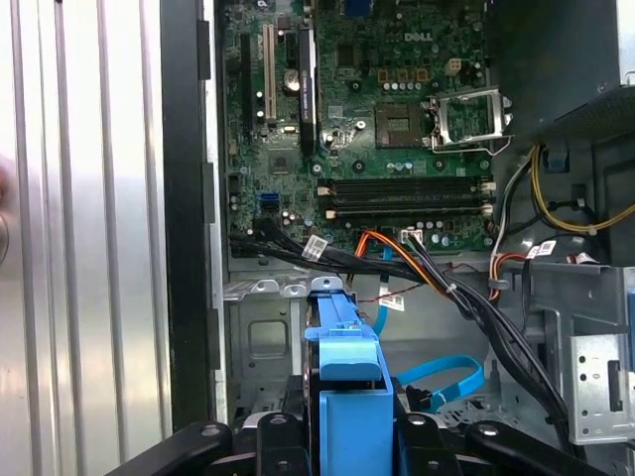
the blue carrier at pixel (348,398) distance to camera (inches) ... 4.6
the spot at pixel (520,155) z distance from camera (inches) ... 14.7
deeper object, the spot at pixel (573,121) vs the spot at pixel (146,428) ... spot at pixel (146,428)
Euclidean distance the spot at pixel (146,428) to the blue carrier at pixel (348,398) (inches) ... 13.0
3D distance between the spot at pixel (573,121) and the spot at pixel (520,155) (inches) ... 3.5
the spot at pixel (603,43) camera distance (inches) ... 9.4
